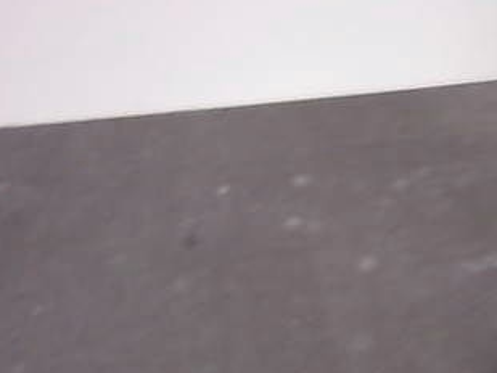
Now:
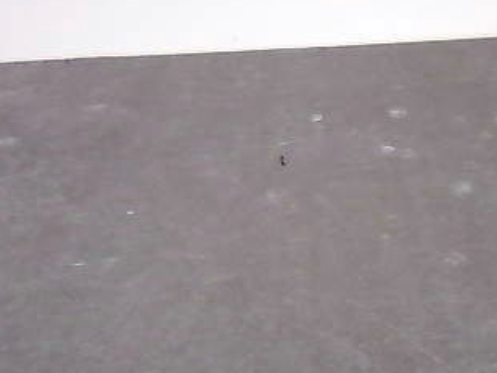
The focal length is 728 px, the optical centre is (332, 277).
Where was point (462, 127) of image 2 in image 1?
[364, 195]
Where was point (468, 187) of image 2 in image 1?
[371, 262]
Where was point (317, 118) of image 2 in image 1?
[223, 190]
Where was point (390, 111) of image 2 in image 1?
[294, 179]
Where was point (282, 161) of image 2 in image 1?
[190, 242]
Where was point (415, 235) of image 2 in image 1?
[322, 319]
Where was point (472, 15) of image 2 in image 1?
[369, 71]
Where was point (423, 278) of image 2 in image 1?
[331, 368]
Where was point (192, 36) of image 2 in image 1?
[94, 102]
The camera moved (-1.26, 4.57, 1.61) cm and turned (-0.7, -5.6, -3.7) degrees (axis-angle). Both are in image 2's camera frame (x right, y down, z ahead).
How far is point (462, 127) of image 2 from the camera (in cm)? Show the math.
Same point in image 1: (364, 195)
Lens distortion: small
With the camera's turn undone = (364, 195) rotated by (0.7, 5.6, 3.7) degrees = (441, 190)
Shift in y = 190 - 127 = 63 px
Pixels from centre = 190 - 277 = -87 px
Depth = (focal length × move down - pixels from centre × move ahead) / shift = (728 × 4.57 - (-87) × 1.61) / 63 = (3326.96 - (-140.07)) / 63 = 3467.03 / 63 = 55.0 cm
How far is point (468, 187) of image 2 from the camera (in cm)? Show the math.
Same point in image 1: (371, 262)
Lens distortion: small
With the camera's turn undone = (371, 262) rotated by (0.7, 5.6, 3.7) degrees = (444, 258)
Shift in y = 258 - 187 = 71 px
Pixels from centre = 258 - 277 = -19 px
Depth = (focal length × move down - pixels from centre × move ahead) / shift = (728 × 4.57 - (-19) × 1.61) / 71 = (3326.96 - (-30.59)) / 71 = 3357.55 / 71 = 47.3 cm
